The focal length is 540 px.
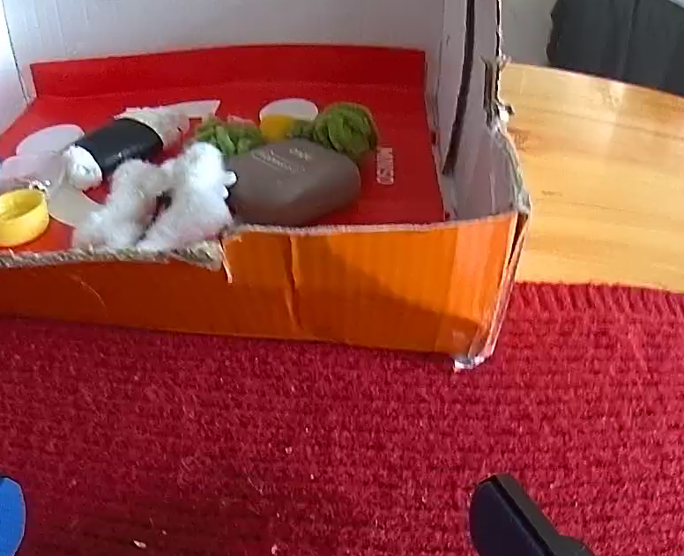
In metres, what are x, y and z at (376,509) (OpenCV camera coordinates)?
(0.010, 0.058, 0.130)

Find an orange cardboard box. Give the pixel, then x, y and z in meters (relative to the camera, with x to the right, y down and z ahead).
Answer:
(337,290), at (-0.001, 0.003, 0.139)

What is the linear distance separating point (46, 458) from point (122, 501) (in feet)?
0.092

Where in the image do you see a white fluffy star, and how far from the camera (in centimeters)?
(169, 202), 19.6 centimeters

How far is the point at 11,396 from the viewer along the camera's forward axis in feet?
0.480

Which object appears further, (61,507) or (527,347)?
(527,347)

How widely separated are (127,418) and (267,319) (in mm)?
51

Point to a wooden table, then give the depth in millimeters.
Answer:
(672,184), 285 millimeters

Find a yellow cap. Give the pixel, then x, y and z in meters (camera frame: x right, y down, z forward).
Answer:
(15, 219), at (-0.129, -0.026, 0.189)

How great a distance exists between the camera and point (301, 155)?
0.709 ft

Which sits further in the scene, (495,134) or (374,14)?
(374,14)

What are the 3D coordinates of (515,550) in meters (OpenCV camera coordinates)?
(0.032, 0.046, 0.084)

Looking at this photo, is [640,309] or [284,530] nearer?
[284,530]

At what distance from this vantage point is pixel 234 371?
160 mm

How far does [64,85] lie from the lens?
314mm

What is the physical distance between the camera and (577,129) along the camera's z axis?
32.4 cm

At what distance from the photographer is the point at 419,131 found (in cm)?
28.0

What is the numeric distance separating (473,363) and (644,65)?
3.089 feet

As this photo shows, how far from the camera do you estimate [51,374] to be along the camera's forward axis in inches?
6.09

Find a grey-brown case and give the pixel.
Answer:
(293,181)

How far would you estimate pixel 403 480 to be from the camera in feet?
0.448

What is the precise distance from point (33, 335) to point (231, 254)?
0.308 ft
